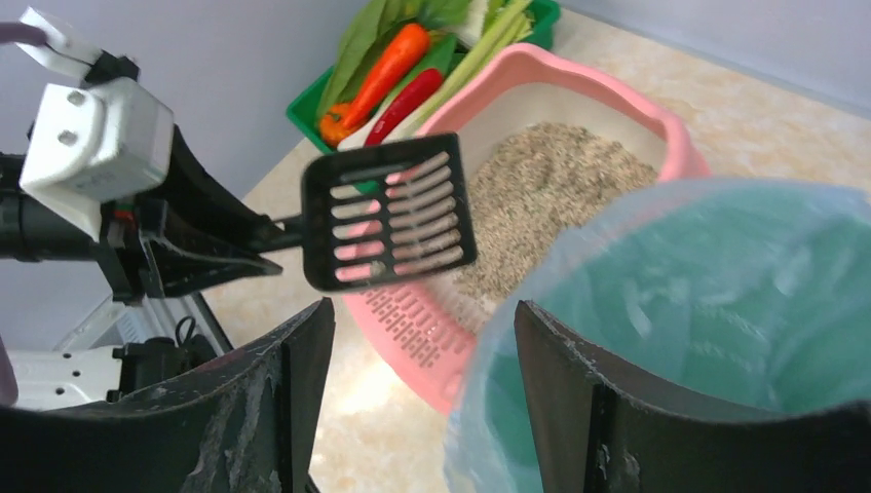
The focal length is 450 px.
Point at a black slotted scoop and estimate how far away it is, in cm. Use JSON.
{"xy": [387, 212], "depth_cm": 31.2}
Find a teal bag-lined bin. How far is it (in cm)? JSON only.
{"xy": [720, 299], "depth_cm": 25.7}
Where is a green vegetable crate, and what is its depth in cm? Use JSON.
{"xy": [306, 115], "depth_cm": 70.3}
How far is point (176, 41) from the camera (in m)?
0.600
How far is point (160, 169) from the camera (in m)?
0.192
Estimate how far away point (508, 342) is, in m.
0.235
